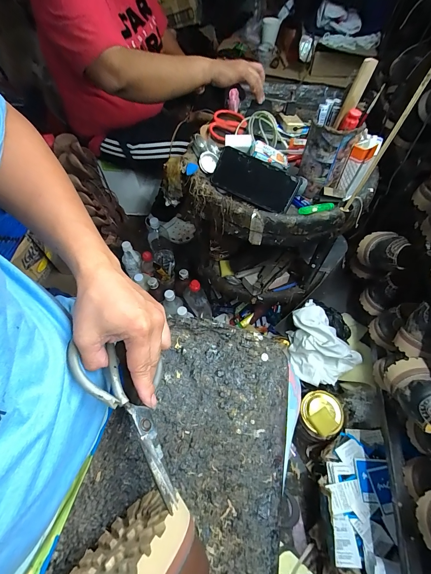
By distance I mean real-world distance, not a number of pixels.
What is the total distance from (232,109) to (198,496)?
29.42 inches

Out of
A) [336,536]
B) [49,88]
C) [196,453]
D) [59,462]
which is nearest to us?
[59,462]

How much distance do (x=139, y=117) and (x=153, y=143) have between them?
0.272 ft

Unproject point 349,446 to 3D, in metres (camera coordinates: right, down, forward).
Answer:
(0.314, 0.374, 0.638)

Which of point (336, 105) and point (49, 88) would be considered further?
point (49, 88)

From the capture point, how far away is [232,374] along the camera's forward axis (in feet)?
1.297

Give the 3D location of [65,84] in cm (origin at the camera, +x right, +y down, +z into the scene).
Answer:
(-44.4, -59.9, 80.4)

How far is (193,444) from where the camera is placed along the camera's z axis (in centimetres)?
33.7

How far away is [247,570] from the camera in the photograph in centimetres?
29.1

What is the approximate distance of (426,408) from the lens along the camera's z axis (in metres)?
0.422

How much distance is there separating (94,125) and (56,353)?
87.8cm

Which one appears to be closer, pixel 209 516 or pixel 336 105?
pixel 209 516

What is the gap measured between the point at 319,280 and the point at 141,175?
835 mm

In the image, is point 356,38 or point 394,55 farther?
point 356,38

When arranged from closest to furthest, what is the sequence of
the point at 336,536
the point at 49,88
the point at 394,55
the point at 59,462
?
the point at 59,462 → the point at 336,536 → the point at 394,55 → the point at 49,88

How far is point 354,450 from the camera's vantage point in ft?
2.072

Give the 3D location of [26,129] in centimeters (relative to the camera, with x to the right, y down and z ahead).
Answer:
(-21.5, -18.0, 31.0)

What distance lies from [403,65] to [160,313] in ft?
3.215

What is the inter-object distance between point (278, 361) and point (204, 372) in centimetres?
11.7

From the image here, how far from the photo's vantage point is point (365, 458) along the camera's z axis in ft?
2.038

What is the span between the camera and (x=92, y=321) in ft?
0.877

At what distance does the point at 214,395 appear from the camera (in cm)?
37.6

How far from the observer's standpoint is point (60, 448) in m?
0.239
